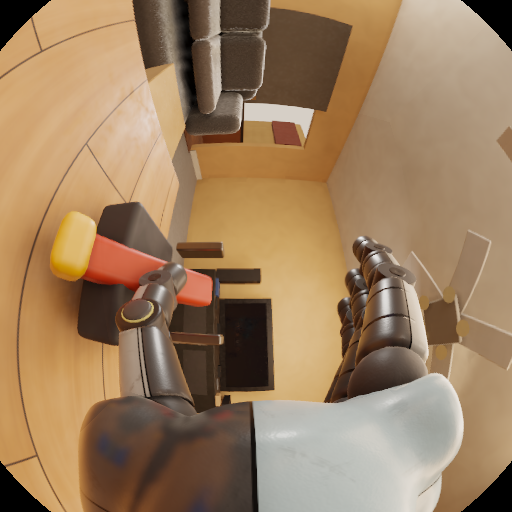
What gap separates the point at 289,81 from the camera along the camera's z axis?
1795 millimetres

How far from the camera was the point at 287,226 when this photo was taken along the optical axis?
336.4 cm

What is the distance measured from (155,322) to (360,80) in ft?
10.881

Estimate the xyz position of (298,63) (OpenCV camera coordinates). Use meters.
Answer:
(0.513, -2.322, 1.537)

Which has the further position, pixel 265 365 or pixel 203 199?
pixel 203 199

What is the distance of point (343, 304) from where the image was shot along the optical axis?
0.164 m

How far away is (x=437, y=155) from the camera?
43.49 inches

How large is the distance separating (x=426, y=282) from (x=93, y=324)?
1884 mm

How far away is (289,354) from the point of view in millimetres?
2575

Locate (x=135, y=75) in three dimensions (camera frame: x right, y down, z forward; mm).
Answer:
(-181, -270, 166)

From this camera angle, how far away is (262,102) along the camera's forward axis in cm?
211.4

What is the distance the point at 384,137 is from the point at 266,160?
210.0 centimetres

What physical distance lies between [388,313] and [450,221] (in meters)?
1.968

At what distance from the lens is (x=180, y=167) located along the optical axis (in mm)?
2585

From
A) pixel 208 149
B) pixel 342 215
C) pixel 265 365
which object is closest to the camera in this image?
pixel 265 365

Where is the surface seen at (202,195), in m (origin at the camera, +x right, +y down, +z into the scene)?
(-1.009, -1.141, 3.520)

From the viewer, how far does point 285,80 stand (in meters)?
1.784

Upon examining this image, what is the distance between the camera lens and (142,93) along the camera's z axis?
20.4cm

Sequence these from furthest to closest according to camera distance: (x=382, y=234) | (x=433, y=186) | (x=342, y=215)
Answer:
1. (x=342, y=215)
2. (x=382, y=234)
3. (x=433, y=186)

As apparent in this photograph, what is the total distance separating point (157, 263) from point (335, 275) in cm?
324.8

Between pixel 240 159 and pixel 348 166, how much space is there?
1913 millimetres

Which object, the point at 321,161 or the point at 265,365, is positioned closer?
the point at 265,365

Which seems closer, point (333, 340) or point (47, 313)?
point (47, 313)
